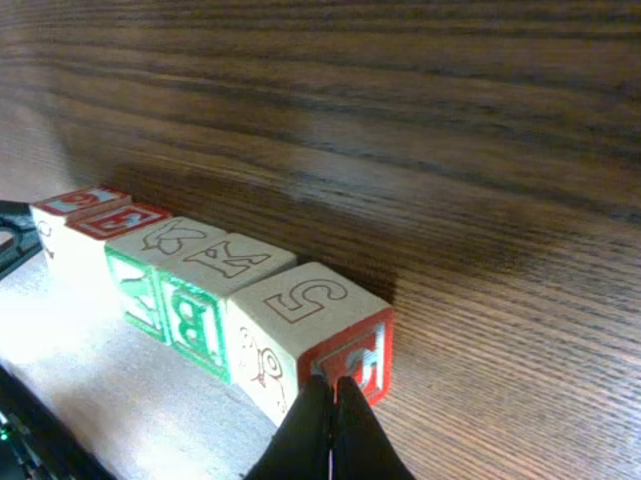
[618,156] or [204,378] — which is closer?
[618,156]

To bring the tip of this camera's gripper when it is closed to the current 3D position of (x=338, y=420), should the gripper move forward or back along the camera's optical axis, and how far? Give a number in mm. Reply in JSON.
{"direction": "back", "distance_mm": 22}

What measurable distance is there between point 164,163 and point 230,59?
0.178 ft

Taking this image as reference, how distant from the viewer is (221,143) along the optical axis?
136 mm

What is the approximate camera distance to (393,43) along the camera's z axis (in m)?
0.091

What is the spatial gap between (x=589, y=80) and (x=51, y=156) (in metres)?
0.236

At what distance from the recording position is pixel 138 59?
14.8 cm

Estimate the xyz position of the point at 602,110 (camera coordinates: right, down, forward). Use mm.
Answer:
(48, -22, 72)

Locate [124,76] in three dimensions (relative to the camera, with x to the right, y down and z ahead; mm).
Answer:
(-71, -59, 157)

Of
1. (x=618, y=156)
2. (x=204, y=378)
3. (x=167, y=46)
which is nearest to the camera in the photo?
(x=618, y=156)

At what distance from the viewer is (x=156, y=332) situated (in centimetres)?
14.0

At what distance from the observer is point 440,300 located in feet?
0.347

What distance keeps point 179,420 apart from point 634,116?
24.2cm

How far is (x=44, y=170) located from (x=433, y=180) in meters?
0.221

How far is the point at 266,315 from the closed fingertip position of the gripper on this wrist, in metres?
0.023

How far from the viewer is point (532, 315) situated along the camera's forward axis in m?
0.092

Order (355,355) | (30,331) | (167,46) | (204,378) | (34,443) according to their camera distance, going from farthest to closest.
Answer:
(34,443)
(30,331)
(204,378)
(167,46)
(355,355)

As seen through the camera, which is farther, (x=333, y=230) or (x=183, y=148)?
(x=183, y=148)

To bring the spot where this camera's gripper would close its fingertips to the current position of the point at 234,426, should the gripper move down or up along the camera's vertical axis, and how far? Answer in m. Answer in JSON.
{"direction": "down", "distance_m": 0.051}

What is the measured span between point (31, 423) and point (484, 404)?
1.664 ft

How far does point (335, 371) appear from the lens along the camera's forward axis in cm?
9.9

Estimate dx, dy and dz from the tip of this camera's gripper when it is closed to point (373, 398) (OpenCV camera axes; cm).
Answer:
(1.2, 0.7, 1.9)

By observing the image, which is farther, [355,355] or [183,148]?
[183,148]

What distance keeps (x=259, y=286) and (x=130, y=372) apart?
0.188m

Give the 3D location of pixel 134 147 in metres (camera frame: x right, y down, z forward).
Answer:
(-0.072, -0.036, 0.169)

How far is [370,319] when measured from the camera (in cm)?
10.2

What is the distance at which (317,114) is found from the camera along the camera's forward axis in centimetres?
11.0
